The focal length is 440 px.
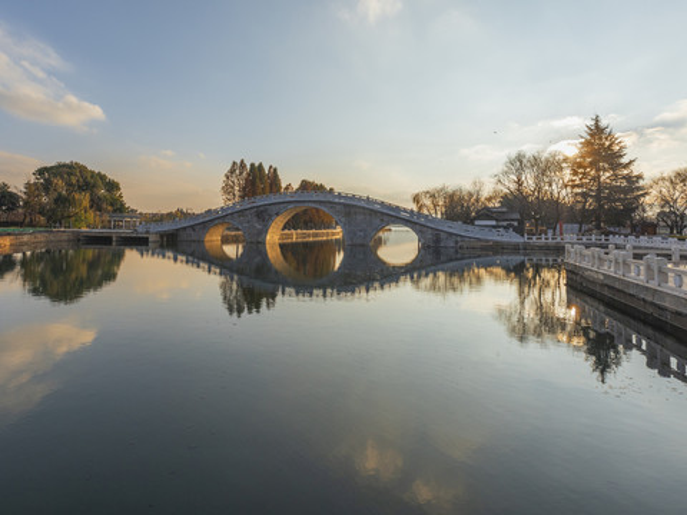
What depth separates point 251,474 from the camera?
411 cm

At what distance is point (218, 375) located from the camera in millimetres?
6879

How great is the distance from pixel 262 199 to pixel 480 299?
3172cm

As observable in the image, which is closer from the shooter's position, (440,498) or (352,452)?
(440,498)

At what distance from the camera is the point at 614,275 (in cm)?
1456

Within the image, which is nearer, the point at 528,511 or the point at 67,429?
the point at 528,511

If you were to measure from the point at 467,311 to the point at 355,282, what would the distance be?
6714 mm

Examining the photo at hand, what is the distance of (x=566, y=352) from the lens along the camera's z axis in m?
9.02

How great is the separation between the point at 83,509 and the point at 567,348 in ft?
29.3

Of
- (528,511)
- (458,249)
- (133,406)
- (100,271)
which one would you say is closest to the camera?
(528,511)

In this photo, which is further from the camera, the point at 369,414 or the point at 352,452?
the point at 369,414

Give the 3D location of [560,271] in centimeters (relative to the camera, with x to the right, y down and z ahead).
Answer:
(1168, 74, 2486)

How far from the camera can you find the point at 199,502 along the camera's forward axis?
366 centimetres

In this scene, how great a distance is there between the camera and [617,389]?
23.0ft

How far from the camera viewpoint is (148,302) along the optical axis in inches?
522

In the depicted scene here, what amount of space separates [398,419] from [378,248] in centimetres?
4467

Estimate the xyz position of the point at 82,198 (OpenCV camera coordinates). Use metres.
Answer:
(-33.20, -7.54, 53.11)

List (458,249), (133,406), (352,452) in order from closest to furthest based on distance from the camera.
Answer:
(352,452) → (133,406) → (458,249)

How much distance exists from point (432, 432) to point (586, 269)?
1503 cm

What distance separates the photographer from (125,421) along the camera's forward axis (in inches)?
202

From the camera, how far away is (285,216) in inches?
1802

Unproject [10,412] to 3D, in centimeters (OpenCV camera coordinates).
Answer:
(-421, 196, 522)

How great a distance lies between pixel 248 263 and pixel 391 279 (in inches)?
410
